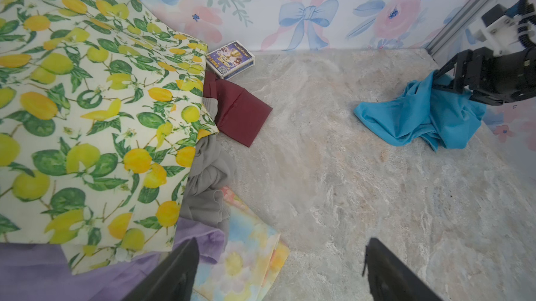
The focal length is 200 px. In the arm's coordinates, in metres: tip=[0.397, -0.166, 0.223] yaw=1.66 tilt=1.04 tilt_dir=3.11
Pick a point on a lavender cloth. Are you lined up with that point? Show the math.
Lavender cloth: at (43, 290)
Where the gripper would land if it went straight down: (248, 263)
Gap right in the image ≈ -0.178 m
Gap up in the image ≈ -0.020 m
Image right, in the arm's axes = (cos(yaw), sin(yaw)) = (cos(1.66), sin(1.66)) = (-0.089, 0.996)
Image up, in the arm's axes = (-sin(yaw), cos(yaw)) = (-0.996, -0.089)
Move = gap right × image right + gap up × image up = -0.178 × (-0.089, 0.996) + (-0.020) × (-0.996, -0.089) = (0.036, -0.176) m
New position = tip + move = (0.397, -0.166) + (0.036, -0.176) = (0.433, -0.342) m
Length of the move = √(0.036² + (-0.176)²) = 0.180 m
Lined up (within 0.02 m)? 0.180 ≥ 0.02, so no
